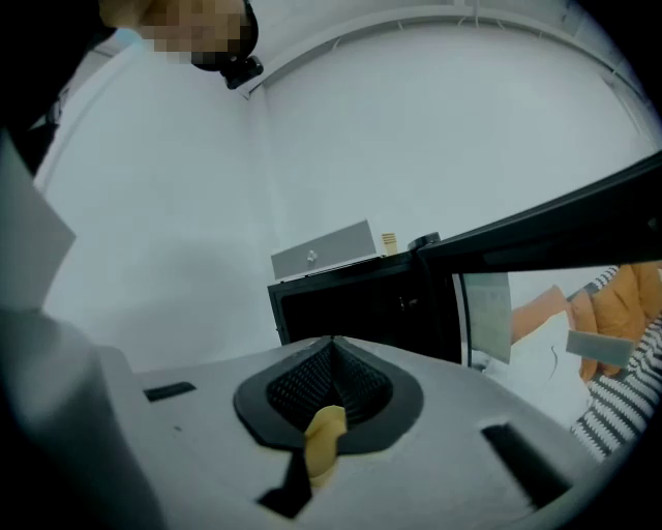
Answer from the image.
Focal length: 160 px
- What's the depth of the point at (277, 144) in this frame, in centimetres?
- 79.1 cm
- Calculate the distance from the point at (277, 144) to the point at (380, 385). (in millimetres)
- 1123 mm
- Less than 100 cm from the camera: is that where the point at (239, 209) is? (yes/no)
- yes
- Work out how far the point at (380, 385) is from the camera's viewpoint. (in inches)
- 2.4 in
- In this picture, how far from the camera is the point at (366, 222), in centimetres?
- 25.3 cm
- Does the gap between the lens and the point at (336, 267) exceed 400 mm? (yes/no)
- no
